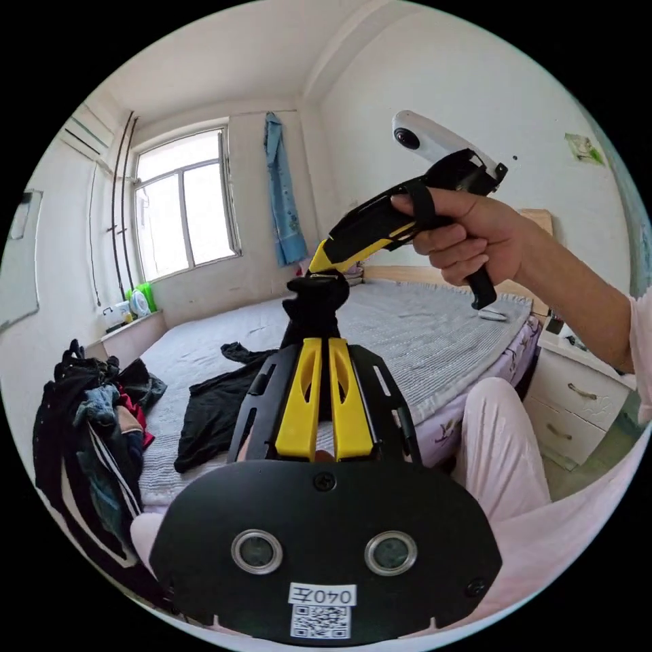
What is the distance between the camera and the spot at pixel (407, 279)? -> 1.505 metres
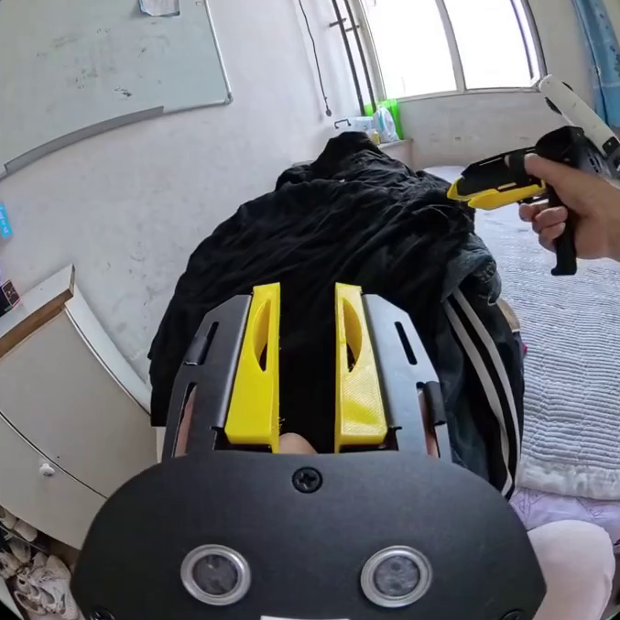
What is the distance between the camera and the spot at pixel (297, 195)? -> 0.358 metres
